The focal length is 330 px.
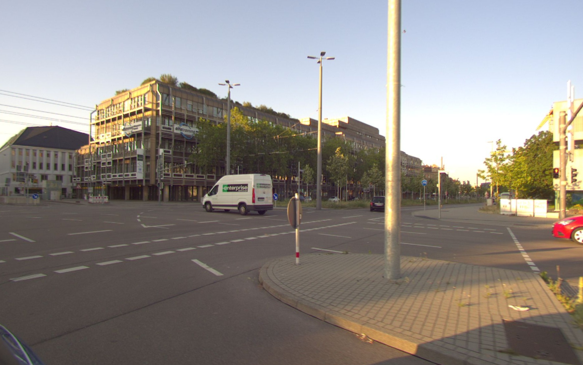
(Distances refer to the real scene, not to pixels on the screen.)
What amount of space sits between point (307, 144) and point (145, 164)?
33397mm

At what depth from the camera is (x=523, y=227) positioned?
66.7 feet

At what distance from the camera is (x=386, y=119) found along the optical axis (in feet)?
17.2

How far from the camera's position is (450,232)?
15912mm

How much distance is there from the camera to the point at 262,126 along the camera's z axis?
6685 centimetres

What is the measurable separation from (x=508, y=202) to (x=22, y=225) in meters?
34.1

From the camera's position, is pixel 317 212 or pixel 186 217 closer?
pixel 186 217

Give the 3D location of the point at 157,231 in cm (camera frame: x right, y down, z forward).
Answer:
(-540, 190, 1317)

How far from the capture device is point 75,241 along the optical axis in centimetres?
980

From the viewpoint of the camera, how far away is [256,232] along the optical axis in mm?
13745

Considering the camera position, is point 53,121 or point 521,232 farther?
point 53,121

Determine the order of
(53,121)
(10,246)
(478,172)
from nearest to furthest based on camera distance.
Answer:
(10,246), (53,121), (478,172)

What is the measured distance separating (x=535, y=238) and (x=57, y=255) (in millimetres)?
17047

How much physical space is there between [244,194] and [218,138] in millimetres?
35382

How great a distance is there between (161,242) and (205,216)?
11658 mm

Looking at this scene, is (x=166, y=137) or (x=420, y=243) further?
(x=166, y=137)

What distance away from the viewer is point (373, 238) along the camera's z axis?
1275 centimetres

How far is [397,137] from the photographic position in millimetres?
5197

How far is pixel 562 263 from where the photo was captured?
26.3 feet

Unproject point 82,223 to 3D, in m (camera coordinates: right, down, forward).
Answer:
(-9.90, 1.87, 15.34)

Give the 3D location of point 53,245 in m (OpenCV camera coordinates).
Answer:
(-6.67, 1.71, 9.05)

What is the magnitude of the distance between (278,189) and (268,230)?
25.3 feet

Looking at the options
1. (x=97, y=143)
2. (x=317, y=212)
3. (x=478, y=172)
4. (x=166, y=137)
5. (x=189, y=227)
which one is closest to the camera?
(x=189, y=227)
